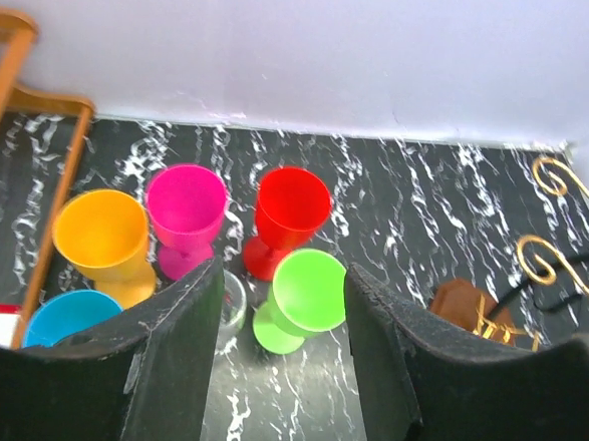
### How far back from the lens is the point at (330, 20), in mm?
roughly 532 mm

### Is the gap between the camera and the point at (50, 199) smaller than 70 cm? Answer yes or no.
yes

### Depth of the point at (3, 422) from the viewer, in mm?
roughly 40 mm

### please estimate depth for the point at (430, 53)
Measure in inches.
roughly 23.5 in

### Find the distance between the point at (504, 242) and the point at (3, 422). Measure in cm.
roughly 76.9 cm

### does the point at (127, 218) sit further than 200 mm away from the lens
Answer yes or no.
yes

